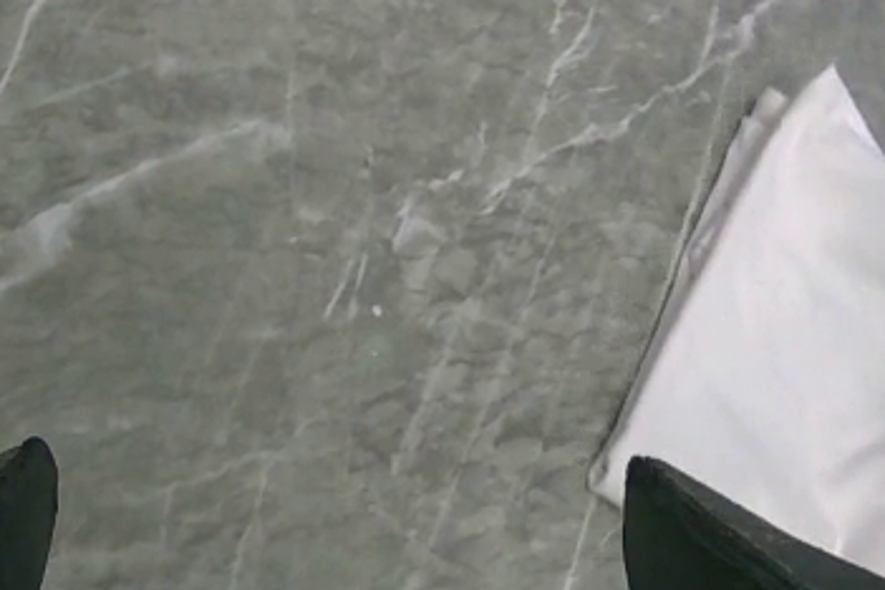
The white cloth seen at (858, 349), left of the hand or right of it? right
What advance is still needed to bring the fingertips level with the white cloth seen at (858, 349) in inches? about 9.5 inches
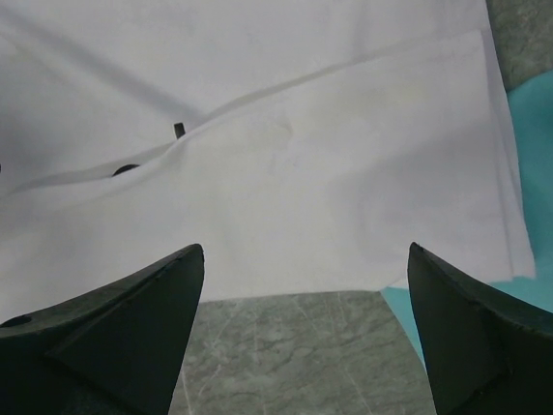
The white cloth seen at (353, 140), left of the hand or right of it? right
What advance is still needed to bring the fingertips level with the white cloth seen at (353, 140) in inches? about 4.1 inches
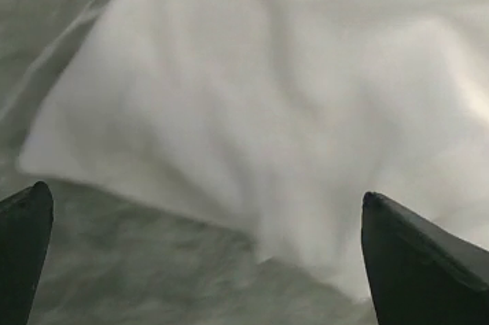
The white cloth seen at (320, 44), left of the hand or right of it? right
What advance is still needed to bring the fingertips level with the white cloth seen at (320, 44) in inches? about 3.1 inches
